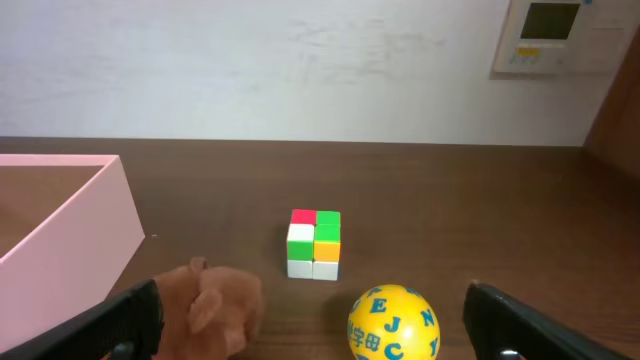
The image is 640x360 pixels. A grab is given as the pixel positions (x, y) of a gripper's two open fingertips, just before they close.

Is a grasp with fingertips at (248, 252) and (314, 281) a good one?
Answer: No

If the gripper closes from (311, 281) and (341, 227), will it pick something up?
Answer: Yes

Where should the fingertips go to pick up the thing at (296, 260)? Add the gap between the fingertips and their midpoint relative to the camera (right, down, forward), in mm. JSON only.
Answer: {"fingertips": [[279, 246], [348, 251]], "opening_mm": 70, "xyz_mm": [-3, 70, 327]}

